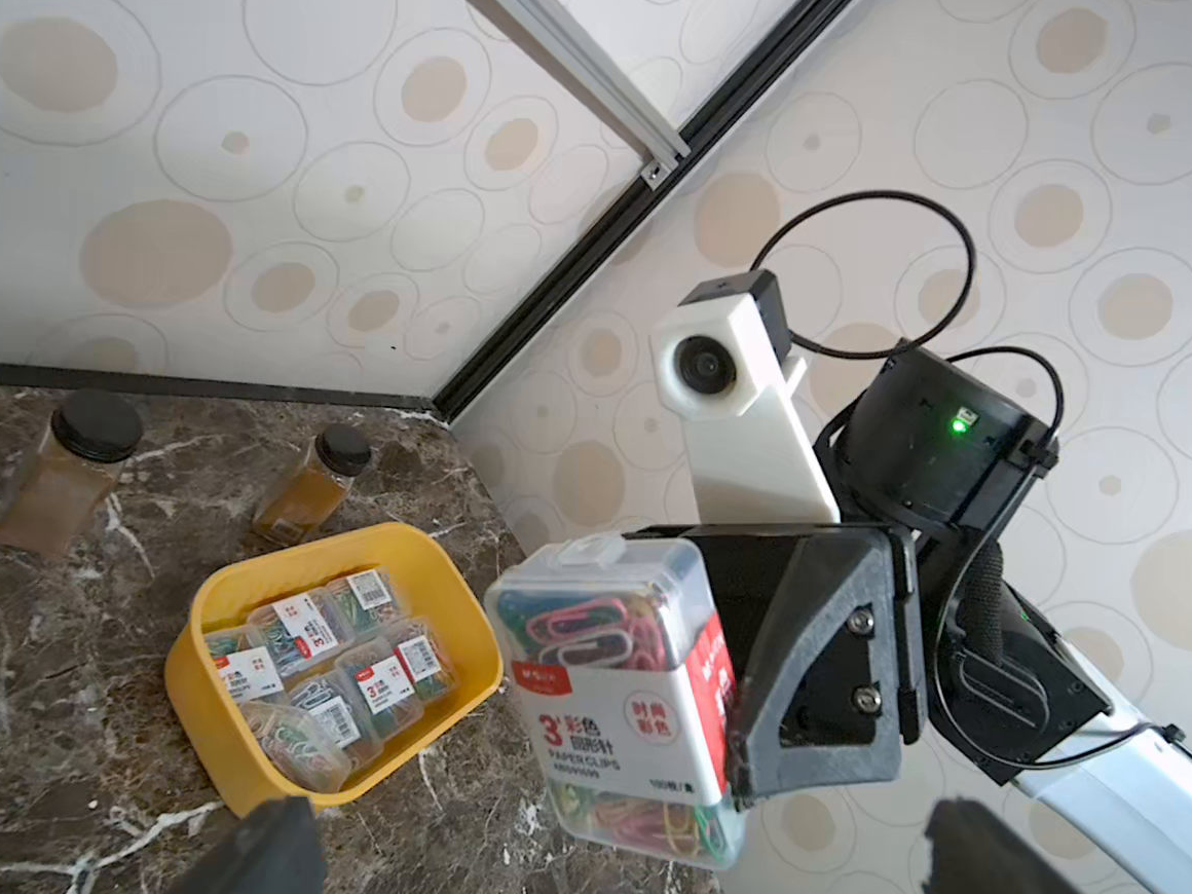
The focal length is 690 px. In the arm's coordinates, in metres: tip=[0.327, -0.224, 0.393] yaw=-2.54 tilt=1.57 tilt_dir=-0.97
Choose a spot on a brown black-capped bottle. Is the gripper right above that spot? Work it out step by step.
Brown black-capped bottle: pixel (62, 476)
Where the gripper would land: below the image
Error right in the image ≈ -0.157 m
Error up in the image ≈ 0.286 m
Image right, in the arm's axes = (cos(yaw), sin(yaw)) = (cos(-2.54), sin(-2.54)) = (-0.824, -0.566)
Image up, in the arm's axes = (-sin(yaw), cos(yaw)) = (0.566, -0.824)
Move = error right · image right + error up · image up = -0.157 · (-0.824, -0.566) + 0.286 · (0.566, -0.824) = (0.291, -0.147) m
New position = tip + move = (0.327, -0.224) + (0.291, -0.147) = (0.618, -0.371) m
Distance to move = √(0.291² + (-0.147)²) = 0.326 m
Lined up (within 0.02 m)? 0.326 ≥ 0.02, so no
